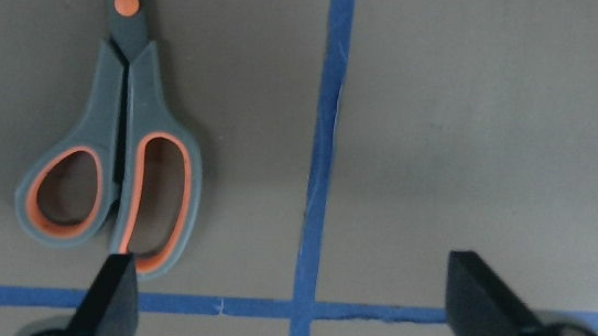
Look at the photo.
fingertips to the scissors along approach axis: 2 inches.
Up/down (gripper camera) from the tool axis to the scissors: Up.
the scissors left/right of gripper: Left.
